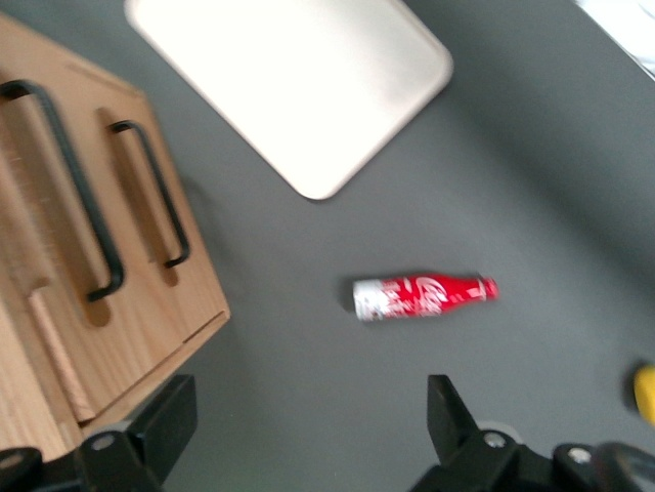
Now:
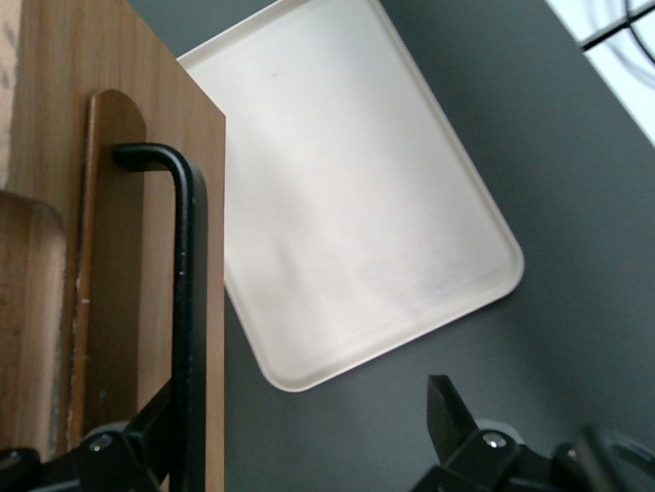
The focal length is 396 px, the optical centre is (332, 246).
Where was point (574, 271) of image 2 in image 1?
[485, 54]
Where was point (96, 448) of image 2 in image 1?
on the gripper
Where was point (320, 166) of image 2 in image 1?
[289, 34]
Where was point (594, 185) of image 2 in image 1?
out of view
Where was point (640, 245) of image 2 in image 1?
[523, 22]
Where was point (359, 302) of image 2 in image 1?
[349, 125]
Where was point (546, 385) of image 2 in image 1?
[484, 137]
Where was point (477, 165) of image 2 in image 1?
out of view
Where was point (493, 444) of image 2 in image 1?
on the gripper
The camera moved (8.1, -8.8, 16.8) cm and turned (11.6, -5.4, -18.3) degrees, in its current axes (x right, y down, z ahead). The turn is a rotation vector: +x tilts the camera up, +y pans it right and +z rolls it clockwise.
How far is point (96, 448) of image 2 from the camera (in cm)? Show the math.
Match in image 1: it moves with the camera, so can't triangulate
Estimated depth ≈ 9.4 cm
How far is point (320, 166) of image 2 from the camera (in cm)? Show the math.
Match in image 1: (289, 34)
Lens distortion: small
Corrected for the turn = (289, 34) rotated by (-11.6, 5.4, 18.3) degrees = (379, 130)
Parallax in x = 379 − 320 = 59 px
Pixels from centre = 379 − 332 = 47 px
Depth = (focal length × move right − pixels from centre × move ahead) / parallax = (396 × 8.1 − 47 × 16.8) / 59 = (3207.6 − 789.6) / 59 = 2418 / 59 = 41.0 cm
